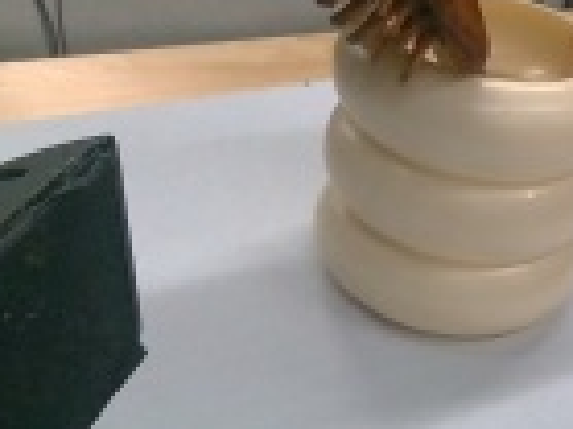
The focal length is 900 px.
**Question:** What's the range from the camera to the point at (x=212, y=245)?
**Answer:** 0.358 metres.

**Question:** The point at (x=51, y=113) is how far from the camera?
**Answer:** 0.459 metres.

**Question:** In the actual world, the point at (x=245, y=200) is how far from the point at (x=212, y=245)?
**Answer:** 0.035 metres.

